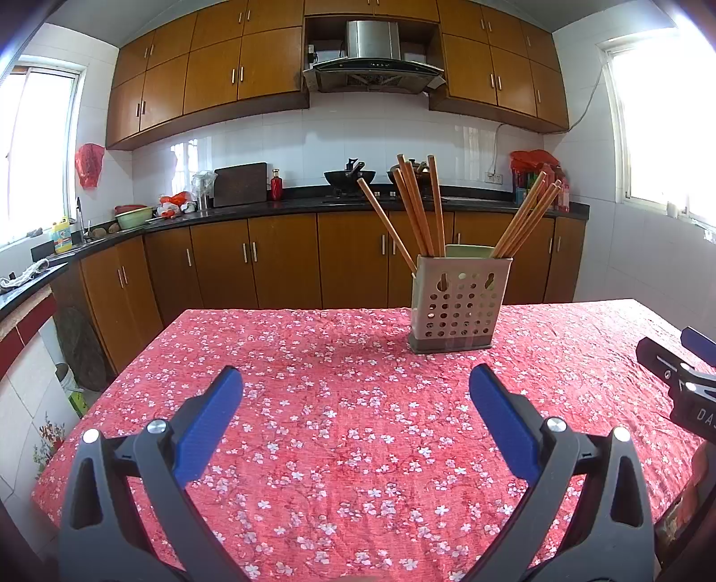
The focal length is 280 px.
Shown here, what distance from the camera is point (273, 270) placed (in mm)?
1473

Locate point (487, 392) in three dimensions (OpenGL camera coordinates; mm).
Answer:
(50, -39, -93)

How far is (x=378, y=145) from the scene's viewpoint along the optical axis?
1.772m

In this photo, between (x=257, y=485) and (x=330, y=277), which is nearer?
(x=257, y=485)

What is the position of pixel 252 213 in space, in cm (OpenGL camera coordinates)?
(-56.0, 42.3, -136.0)

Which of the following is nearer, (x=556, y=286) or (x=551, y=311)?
(x=551, y=311)

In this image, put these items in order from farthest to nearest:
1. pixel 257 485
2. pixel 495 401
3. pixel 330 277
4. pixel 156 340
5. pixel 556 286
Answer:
pixel 556 286 → pixel 330 277 → pixel 156 340 → pixel 257 485 → pixel 495 401

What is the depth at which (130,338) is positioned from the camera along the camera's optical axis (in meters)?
1.184

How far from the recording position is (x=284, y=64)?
120.2 centimetres

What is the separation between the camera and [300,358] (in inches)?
14.71

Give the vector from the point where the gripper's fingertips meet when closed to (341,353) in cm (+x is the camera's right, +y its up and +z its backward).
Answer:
(-2.2, -5.2, -25.6)

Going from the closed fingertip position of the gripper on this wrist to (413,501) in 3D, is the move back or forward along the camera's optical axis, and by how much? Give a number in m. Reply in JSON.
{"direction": "forward", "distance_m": 0.043}

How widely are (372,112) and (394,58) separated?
1.536 feet

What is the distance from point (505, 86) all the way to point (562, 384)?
2004 mm

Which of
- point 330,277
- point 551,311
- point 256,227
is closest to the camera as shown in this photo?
point 551,311

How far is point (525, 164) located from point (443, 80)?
92.9cm

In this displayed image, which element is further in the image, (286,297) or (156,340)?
(286,297)

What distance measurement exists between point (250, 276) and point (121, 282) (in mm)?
805

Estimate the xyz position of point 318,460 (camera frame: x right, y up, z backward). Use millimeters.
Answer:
(-35, -155, -217)

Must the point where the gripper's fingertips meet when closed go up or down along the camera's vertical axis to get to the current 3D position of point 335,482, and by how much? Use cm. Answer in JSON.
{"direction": "down", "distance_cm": 12.8}

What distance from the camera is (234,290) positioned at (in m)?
1.498

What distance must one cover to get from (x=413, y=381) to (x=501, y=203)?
182.7 centimetres

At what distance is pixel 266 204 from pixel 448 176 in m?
1.327

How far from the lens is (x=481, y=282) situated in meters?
0.338

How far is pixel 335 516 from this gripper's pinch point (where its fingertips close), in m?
0.145

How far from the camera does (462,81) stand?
4.244ft

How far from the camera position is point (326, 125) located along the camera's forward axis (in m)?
1.696
